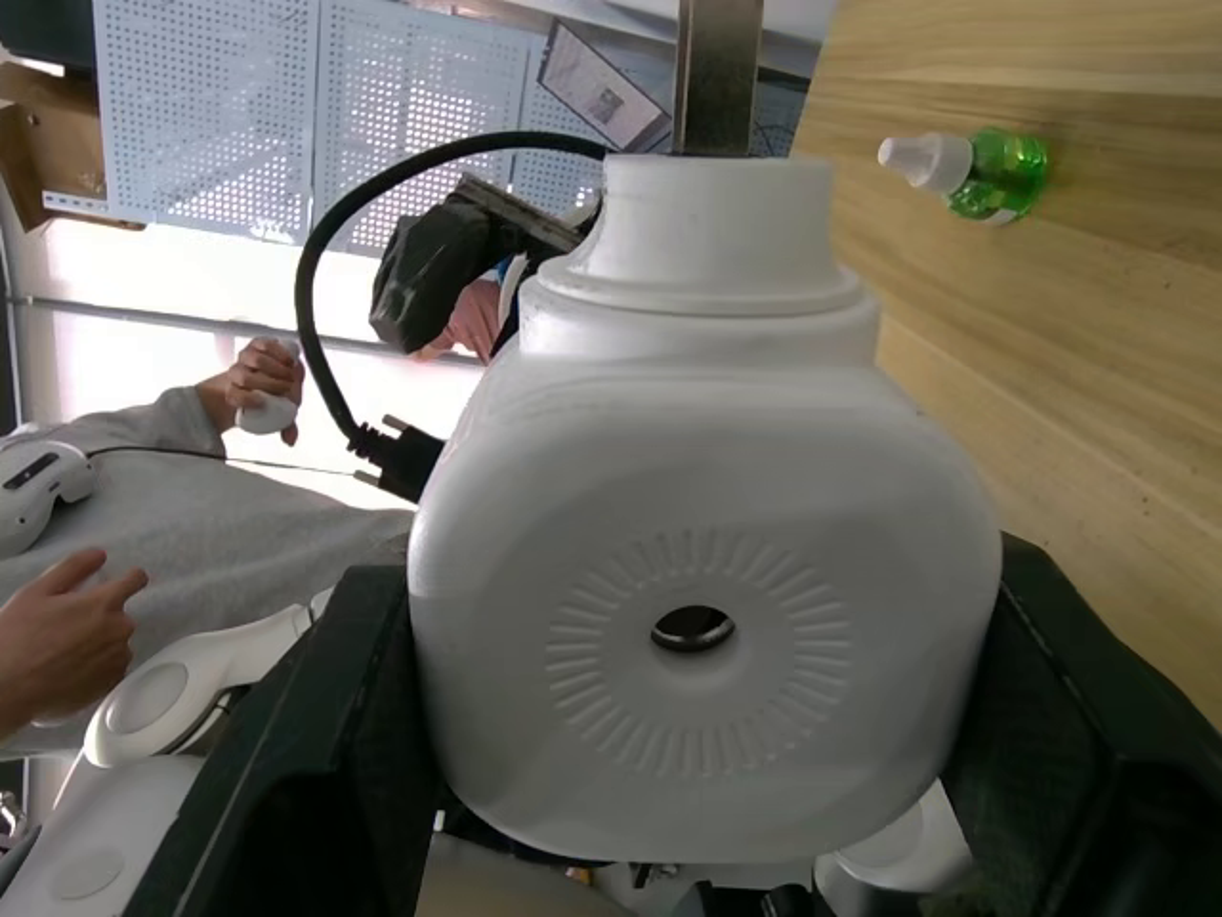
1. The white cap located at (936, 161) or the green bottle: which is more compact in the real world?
white cap
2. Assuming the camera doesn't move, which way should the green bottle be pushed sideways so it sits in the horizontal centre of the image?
left
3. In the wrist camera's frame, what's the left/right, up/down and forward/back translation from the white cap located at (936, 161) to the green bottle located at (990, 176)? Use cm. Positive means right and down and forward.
(+2.8, +0.6, +0.3)
